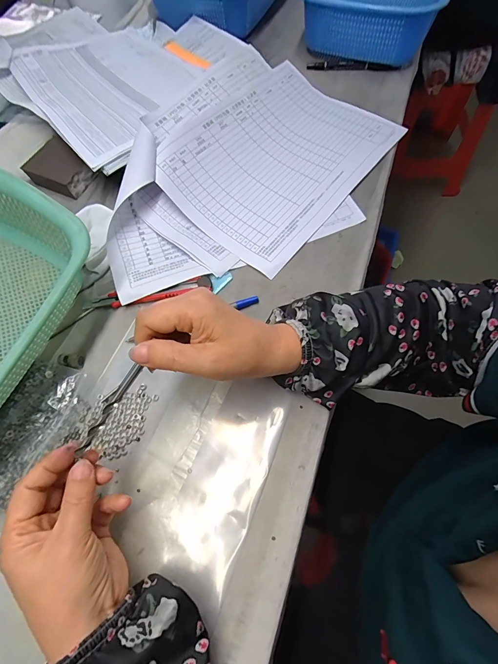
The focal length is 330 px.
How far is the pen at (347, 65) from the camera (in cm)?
50.2
